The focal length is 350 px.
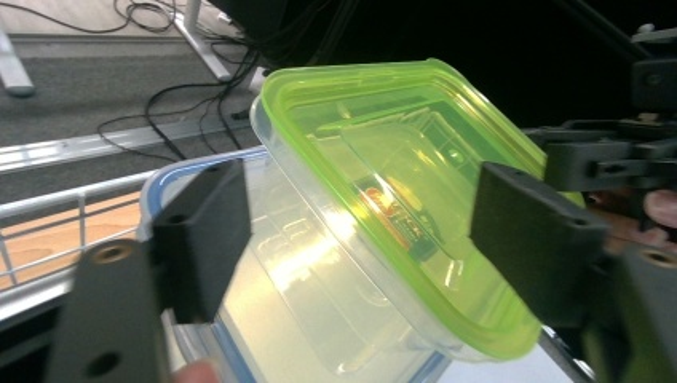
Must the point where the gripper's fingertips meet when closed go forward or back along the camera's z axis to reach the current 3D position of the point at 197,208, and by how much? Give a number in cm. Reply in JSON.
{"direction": "back", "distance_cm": 3.1}

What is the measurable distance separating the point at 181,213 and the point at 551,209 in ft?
0.29

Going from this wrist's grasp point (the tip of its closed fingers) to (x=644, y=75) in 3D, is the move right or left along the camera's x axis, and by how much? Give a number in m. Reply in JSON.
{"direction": "right", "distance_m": 0.194}

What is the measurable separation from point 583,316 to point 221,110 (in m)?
1.75

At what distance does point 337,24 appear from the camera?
4.815 ft

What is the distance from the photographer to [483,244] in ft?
0.38

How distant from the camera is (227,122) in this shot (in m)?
1.63

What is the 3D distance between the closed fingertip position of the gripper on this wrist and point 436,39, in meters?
1.32

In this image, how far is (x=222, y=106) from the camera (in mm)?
1688

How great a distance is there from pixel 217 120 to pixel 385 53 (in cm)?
81.1

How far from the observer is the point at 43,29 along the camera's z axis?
57.14 inches

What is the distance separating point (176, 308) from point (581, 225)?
3.73 inches

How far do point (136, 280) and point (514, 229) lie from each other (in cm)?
9.1

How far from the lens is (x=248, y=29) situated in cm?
189.1

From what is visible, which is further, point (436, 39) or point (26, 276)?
point (436, 39)

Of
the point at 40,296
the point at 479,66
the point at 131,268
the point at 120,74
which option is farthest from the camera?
the point at 120,74

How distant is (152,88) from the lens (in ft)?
5.05

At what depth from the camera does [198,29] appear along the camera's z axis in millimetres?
1995

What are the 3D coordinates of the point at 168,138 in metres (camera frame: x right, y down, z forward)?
(-0.689, -0.218, 1.397)

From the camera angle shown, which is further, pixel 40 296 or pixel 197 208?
pixel 40 296

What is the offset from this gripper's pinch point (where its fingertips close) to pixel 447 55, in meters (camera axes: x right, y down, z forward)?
(0.385, -0.497, 1.138)

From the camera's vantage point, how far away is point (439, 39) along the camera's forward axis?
4.100ft

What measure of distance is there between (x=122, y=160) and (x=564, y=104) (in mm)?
1479

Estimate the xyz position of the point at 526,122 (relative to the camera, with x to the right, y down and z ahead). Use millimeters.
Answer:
(624, -232, 1148)

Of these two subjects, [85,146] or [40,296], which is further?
[85,146]

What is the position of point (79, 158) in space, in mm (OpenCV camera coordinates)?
(-871, -111, 1153)

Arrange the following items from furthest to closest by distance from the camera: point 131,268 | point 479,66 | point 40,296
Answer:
point 479,66, point 40,296, point 131,268
